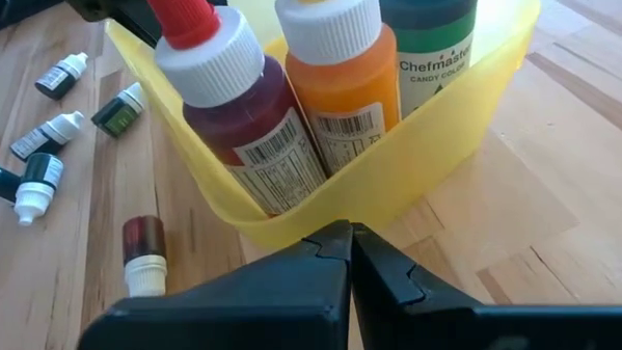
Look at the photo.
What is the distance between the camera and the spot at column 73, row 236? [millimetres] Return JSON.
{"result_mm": 200}
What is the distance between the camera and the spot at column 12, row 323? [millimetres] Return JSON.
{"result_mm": 176}
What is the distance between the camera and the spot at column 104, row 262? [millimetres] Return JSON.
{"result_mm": 182}
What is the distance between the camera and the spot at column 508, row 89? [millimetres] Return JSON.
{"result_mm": 172}
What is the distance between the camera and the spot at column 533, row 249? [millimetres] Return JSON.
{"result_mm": 128}
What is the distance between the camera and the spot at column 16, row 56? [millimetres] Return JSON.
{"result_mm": 373}
